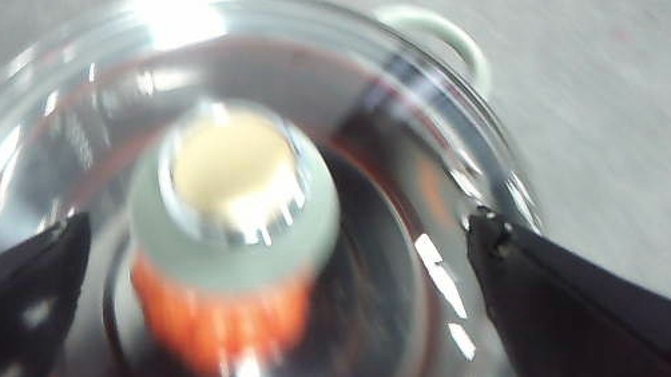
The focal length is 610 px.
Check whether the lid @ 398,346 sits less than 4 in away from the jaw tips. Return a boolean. True
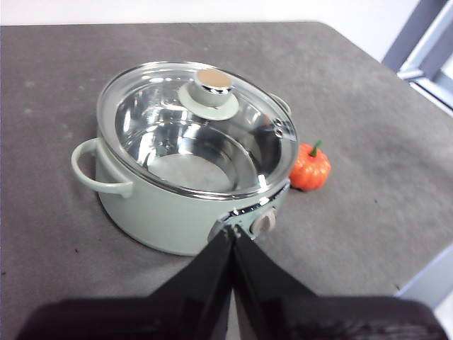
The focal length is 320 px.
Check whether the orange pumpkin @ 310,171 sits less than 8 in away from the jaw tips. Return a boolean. False
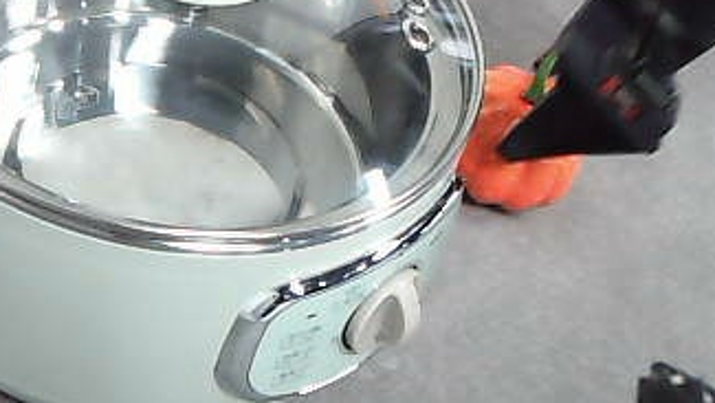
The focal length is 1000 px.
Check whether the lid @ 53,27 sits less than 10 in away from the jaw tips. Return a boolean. False
